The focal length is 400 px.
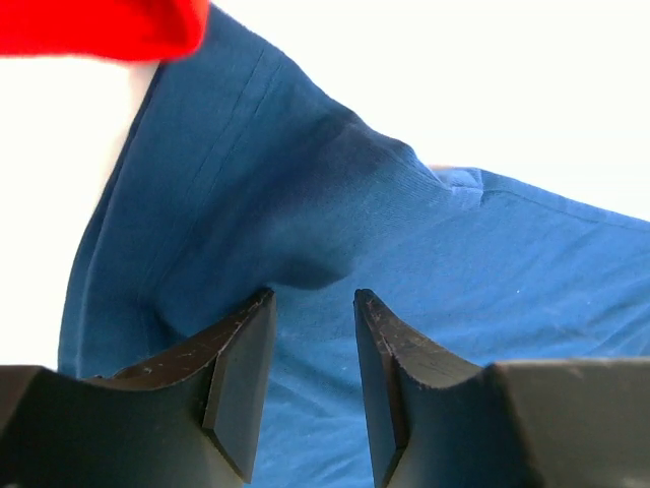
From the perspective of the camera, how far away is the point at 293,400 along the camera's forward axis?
198mm

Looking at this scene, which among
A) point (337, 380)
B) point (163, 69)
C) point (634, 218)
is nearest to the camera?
point (163, 69)

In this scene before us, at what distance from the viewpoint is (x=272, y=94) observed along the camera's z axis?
0.114m

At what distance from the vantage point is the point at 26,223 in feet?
0.339

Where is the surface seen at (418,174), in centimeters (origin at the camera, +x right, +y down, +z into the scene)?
(3.3, -2.7, 14.5)

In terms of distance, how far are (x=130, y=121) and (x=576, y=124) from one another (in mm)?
175

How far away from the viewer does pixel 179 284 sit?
13.8 cm

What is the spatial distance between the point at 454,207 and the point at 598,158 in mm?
86

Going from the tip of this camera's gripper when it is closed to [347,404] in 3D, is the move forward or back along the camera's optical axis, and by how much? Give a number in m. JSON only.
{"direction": "forward", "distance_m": 0.065}

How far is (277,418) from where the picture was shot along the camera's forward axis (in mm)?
203

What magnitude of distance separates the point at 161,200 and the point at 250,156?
30 mm

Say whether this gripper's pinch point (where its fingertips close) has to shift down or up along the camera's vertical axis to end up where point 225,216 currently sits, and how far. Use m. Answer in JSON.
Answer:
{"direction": "up", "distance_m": 0.027}

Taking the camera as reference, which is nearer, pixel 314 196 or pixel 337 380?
pixel 314 196

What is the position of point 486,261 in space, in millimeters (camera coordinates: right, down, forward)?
(79, 6, 198)

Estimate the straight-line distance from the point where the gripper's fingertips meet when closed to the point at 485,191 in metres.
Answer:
0.088

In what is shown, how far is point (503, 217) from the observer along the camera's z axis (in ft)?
0.611

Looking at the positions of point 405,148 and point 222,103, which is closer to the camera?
point 222,103

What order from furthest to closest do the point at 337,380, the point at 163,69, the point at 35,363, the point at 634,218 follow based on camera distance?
the point at 634,218 → the point at 337,380 → the point at 35,363 → the point at 163,69

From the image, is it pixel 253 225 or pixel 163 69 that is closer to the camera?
pixel 163 69

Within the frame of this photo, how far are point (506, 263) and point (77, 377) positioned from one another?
7.59 inches

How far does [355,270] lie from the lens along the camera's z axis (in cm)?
16.5

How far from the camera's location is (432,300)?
19.7 centimetres

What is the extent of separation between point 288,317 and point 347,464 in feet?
0.459

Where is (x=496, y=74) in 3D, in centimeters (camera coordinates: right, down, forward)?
(6.0, -6.2, 14.0)

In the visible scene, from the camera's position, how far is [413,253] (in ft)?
0.583

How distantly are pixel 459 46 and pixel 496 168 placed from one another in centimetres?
5.6

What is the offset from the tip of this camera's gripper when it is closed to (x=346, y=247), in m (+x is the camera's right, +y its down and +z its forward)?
(0.013, -0.017, 0.004)
